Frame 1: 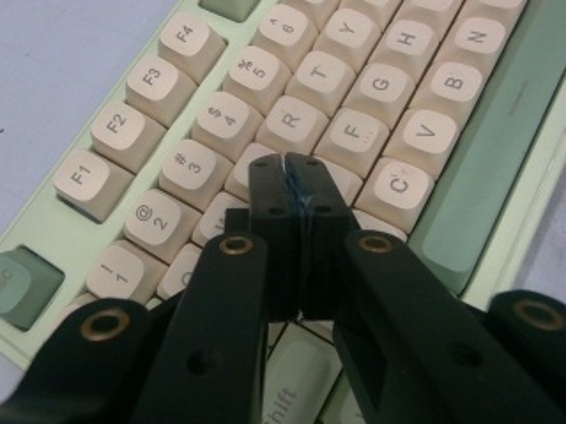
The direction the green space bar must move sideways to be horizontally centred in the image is left.
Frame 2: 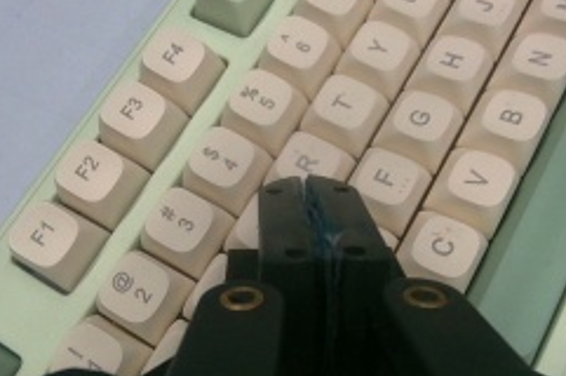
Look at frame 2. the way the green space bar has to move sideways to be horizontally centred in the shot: left.
